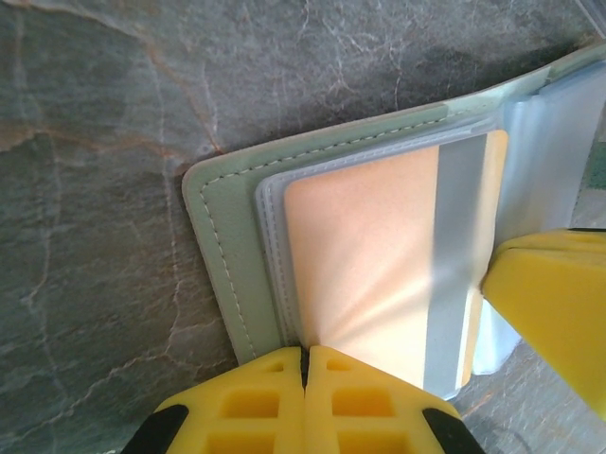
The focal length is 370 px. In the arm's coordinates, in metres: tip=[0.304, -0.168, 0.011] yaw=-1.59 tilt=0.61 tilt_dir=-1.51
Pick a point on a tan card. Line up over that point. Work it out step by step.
Tan card: at (369, 265)
Where the gripper would land: (291, 353)
Error right in the picture ~ 0.017 m
Error up in the picture ~ 0.025 m
Picture right, in the arm's axes = (cos(yaw), sin(yaw)) = (cos(-1.59), sin(-1.59)) = (-0.019, -1.000)
Picture up, in the arm's axes = (-sin(yaw), cos(yaw)) = (1.000, -0.019)
Move = error right * picture right + error up * picture up = 0.017 * (-0.019, -1.000) + 0.025 * (1.000, -0.019) = (0.025, -0.017) m
Goal = tip + move = (0.304, -0.168) + (0.025, -0.017) = (0.329, -0.185) m
Length of the move = sqrt(0.025**2 + (-0.017)**2) = 0.030 m
Lined up to begin with (within 0.02 m)? 0.030 >= 0.02, so no
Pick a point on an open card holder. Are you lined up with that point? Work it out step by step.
Open card holder: at (227, 255)
Where the gripper would land: (291, 353)
Error right in the picture ~ -0.016 m
Error up in the picture ~ 0.035 m
Picture right, in the arm's axes = (cos(yaw), sin(yaw)) = (cos(-1.59), sin(-1.59)) = (-0.019, -1.000)
Picture up, in the arm's axes = (-sin(yaw), cos(yaw)) = (1.000, -0.019)
Move = error right * picture right + error up * picture up = -0.016 * (-0.019, -1.000) + 0.035 * (1.000, -0.019) = (0.035, 0.015) m
Goal = tip + move = (0.304, -0.168) + (0.035, 0.015) = (0.339, -0.153) m
Length of the move = sqrt(0.035**2 + 0.015**2) = 0.038 m
Lined up (within 0.02 m)? 0.038 >= 0.02, so no
